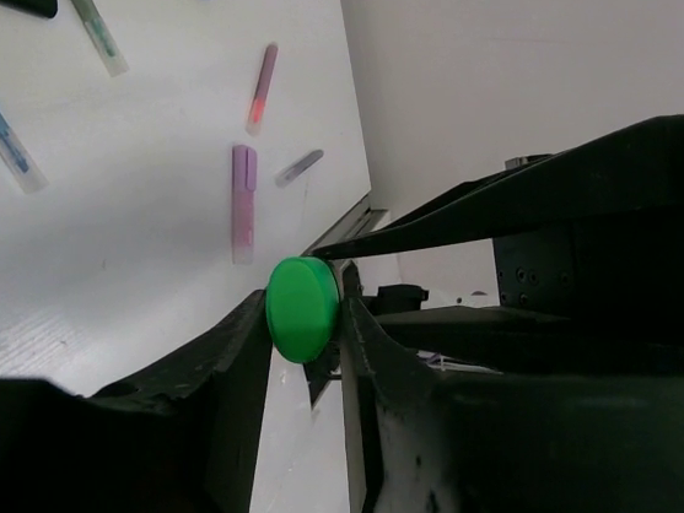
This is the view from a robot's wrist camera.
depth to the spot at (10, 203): 271mm
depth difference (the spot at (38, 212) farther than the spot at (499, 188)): 143mm
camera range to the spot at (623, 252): 140mm
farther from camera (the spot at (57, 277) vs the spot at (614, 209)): the spot at (57, 277)
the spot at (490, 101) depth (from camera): 755mm
